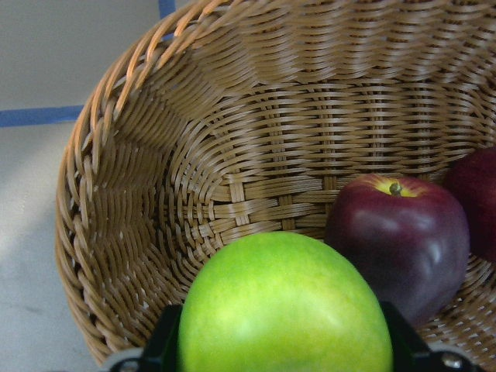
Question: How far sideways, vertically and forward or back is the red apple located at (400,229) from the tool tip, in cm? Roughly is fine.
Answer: 6 centimetres right / 3 centimetres up / 3 centimetres forward.

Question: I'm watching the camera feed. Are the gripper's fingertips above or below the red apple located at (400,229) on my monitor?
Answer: Below.

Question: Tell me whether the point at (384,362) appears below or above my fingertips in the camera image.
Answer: Below.

